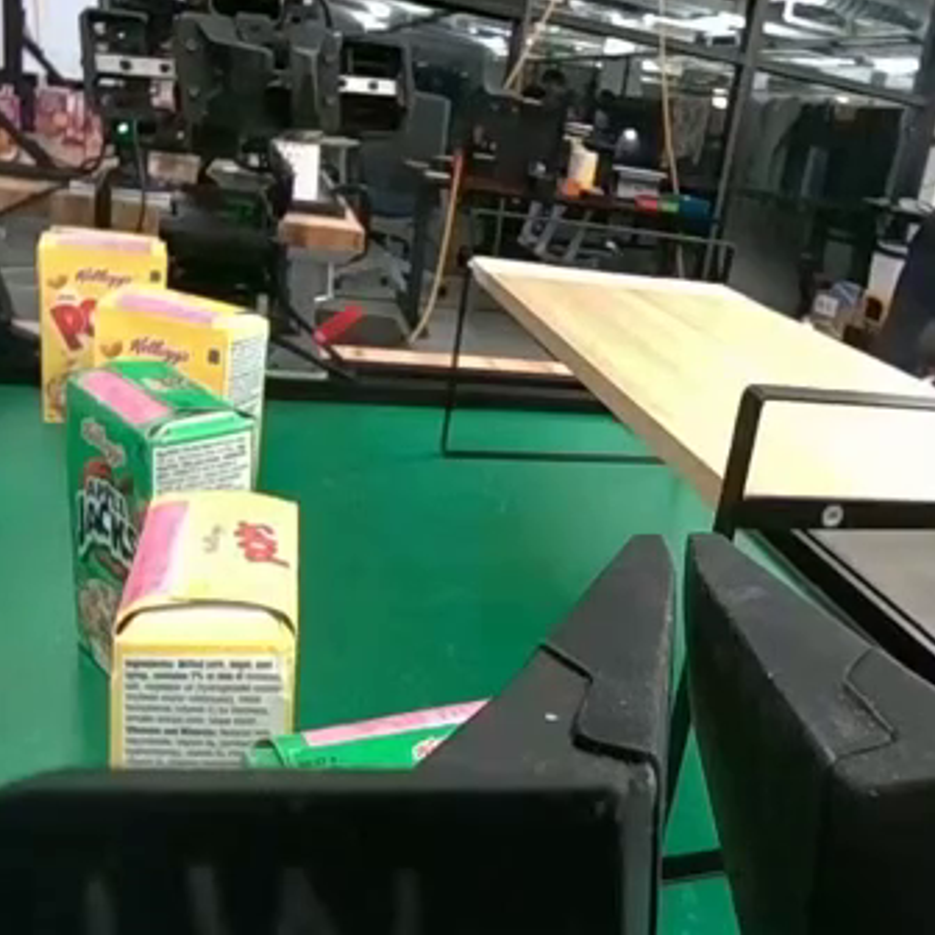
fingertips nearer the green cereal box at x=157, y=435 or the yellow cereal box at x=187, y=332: The green cereal box.
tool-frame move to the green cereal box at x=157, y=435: 16.7 cm left / 5.7 cm down / 19.9 cm forward.
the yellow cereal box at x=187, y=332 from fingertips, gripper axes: 21.8 cm left / 5.7 cm down / 34.0 cm forward.
